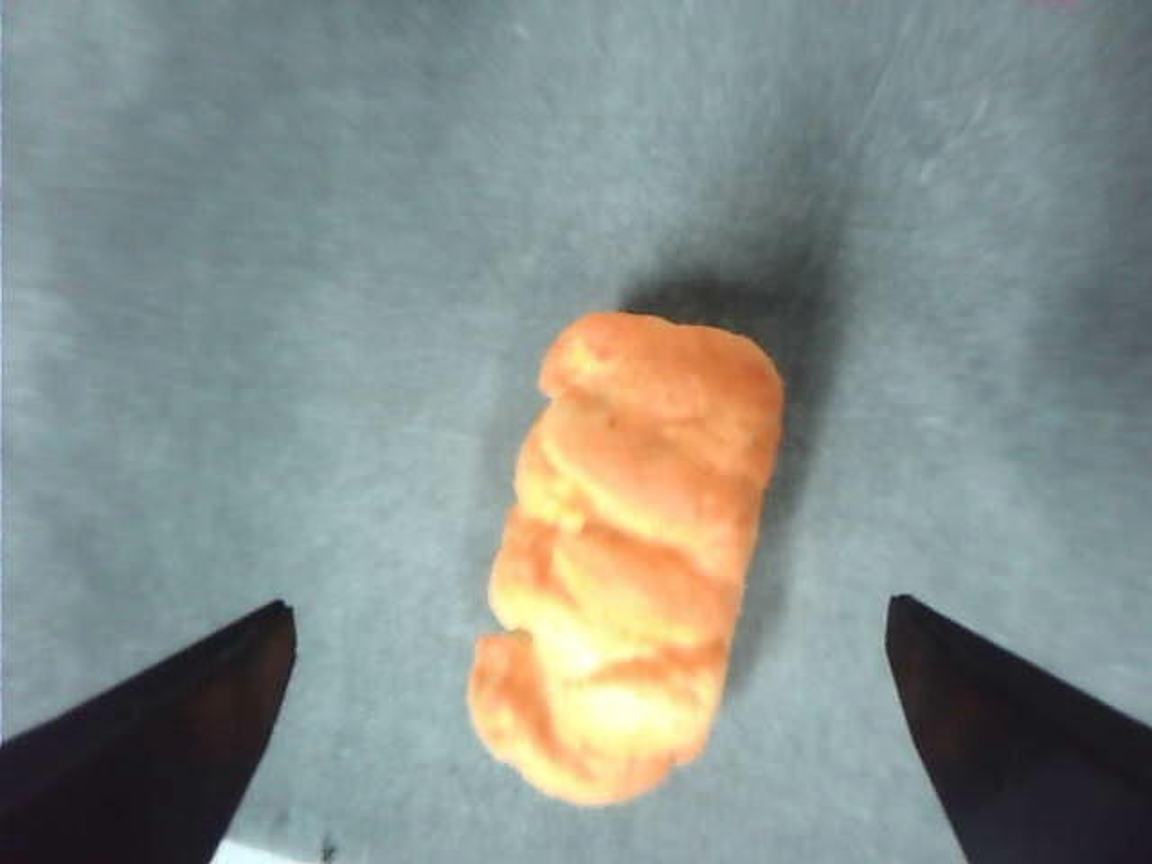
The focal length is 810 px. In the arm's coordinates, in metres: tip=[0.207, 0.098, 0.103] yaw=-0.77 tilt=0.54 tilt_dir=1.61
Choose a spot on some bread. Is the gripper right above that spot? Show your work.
Bread: pixel (629, 553)
Going straight down, the gripper lands at: (670, 581)
Gap right in the image ≈ -0.008 m
Gap up in the image ≈ 0.004 m
Image right, in the arm's axes = (cos(yaw), sin(yaw)) = (cos(-0.77), sin(-0.77)) = (0.718, -0.696)
Image up, in the arm's axes = (-sin(yaw), cos(yaw)) = (0.696, 0.718)
Move = gap right × image right + gap up × image up = -0.008 × (0.718, -0.696) + 0.004 × (0.696, 0.718) = (-0.003, 0.008) m
New position = tip + move = (0.207, 0.098) + (-0.003, 0.008) = (0.204, 0.106) m
Distance to move = √((-0.003)² + 0.008²) = 0.009 m
Lined up (within 0.02 m)? 0.009 < 0.02, so yes
